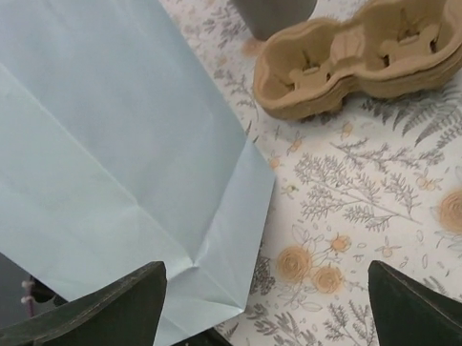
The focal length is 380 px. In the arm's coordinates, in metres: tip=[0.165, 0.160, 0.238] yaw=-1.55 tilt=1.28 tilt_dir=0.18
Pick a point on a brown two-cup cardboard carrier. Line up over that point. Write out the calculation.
Brown two-cup cardboard carrier: at (404, 45)
Where the gripper would land: (385, 323)
Offset right in the image ≈ 0.055 m
Offset up in the image ≈ 0.275 m
Image right, in the arm's axes = (cos(yaw), sin(yaw)) = (cos(-1.55), sin(-1.55)) = (0.021, -1.000)
Image up, in the arm's axes = (-sin(yaw), cos(yaw)) = (1.000, 0.021)
Move = offset right * image right + offset up * image up = 0.055 * (0.021, -1.000) + 0.275 * (1.000, 0.021) = (0.276, -0.049) m
Target = tip + move = (0.165, 0.160) + (0.276, -0.049) = (0.441, 0.111) m
Distance to move = sqrt(0.276^2 + (-0.049)^2) = 0.280 m
Lined up to begin with (within 0.02 m)? 0.280 >= 0.02, so no
